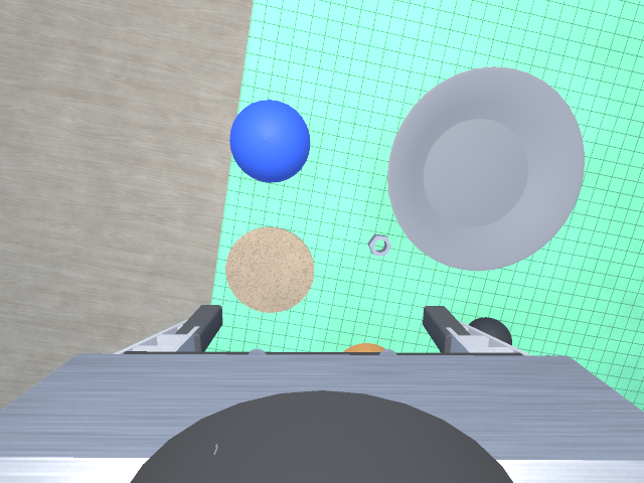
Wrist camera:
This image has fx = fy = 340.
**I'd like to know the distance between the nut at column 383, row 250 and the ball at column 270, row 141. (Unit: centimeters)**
15.2

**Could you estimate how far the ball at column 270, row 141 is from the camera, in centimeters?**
25.2

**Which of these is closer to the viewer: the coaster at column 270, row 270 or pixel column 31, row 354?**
coaster at column 270, row 270

